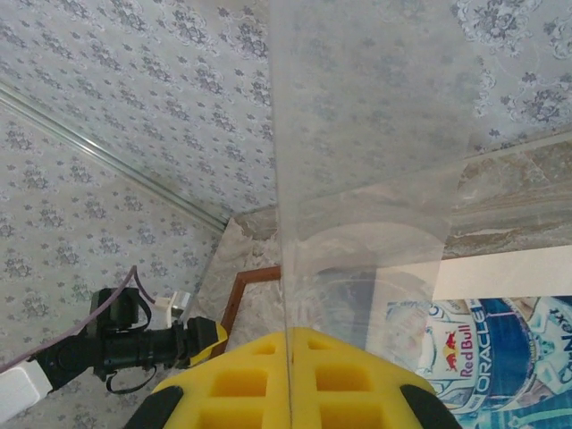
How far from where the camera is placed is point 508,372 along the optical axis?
31.7 centimetres

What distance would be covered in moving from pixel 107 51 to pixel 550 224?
0.627m

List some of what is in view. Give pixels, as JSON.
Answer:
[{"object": "clear sheet", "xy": [366, 134]}]

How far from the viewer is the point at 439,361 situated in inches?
14.38

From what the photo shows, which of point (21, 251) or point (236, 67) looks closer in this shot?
point (236, 67)

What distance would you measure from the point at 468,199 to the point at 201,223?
70.5 cm

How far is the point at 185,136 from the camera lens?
0.669m

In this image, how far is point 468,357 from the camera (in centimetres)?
34.6

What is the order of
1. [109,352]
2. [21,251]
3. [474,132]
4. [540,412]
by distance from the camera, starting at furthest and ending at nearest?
[21,251]
[109,352]
[474,132]
[540,412]

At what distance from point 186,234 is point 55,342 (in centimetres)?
47.3

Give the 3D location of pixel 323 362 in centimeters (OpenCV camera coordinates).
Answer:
(0.7, 3.0, 7.2)

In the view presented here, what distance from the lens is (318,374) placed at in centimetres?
7.0

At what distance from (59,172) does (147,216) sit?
21.2 cm

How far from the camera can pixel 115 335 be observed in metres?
0.542

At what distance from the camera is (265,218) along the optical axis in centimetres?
79.8

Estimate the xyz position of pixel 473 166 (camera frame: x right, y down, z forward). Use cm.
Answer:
(24.6, -6.4, 45.9)

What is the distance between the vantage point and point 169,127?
26.02 inches
